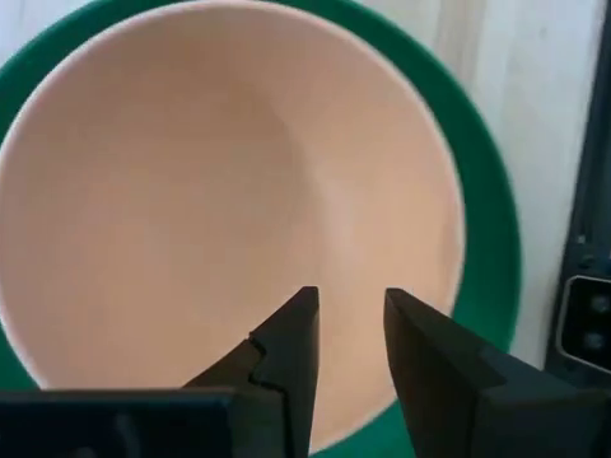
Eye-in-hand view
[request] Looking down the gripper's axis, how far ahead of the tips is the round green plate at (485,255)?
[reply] 9.3 cm
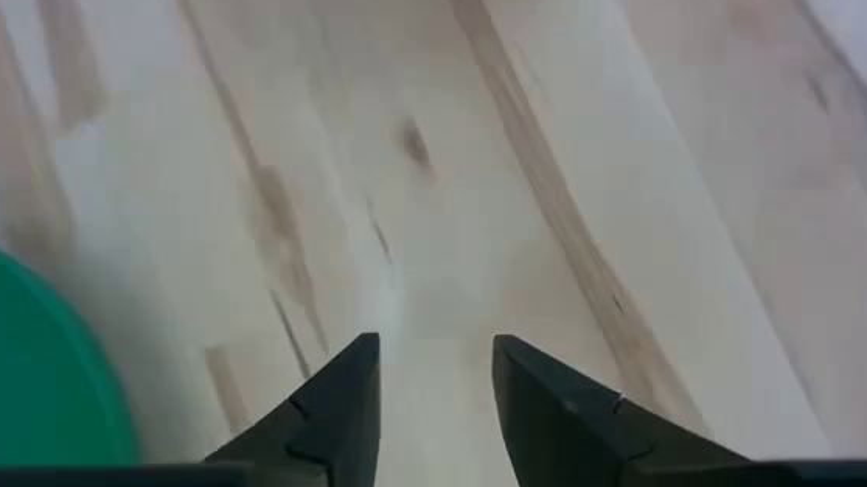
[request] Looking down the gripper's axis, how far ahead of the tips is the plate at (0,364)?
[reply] 12.8 cm
